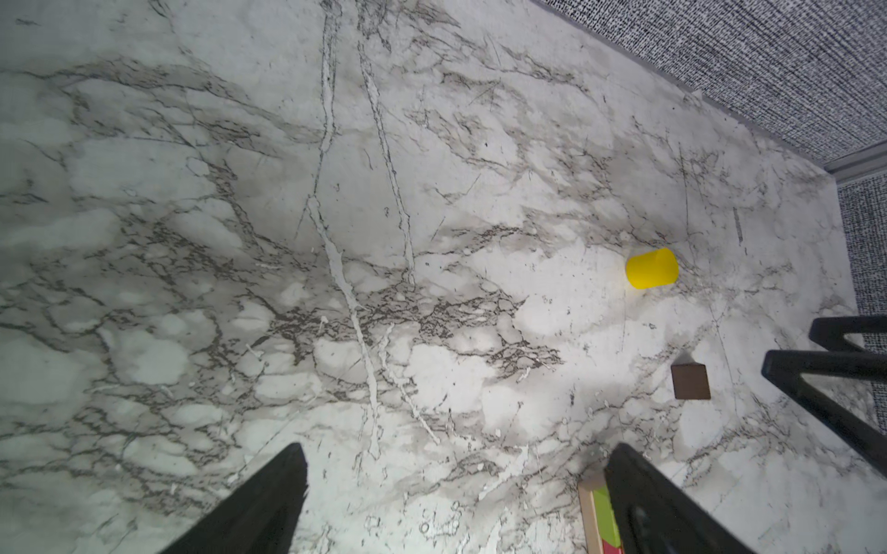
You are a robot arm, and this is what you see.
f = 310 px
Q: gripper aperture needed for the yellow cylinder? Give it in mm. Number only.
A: 28
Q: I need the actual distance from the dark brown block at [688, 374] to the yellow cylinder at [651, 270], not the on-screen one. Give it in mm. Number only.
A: 103
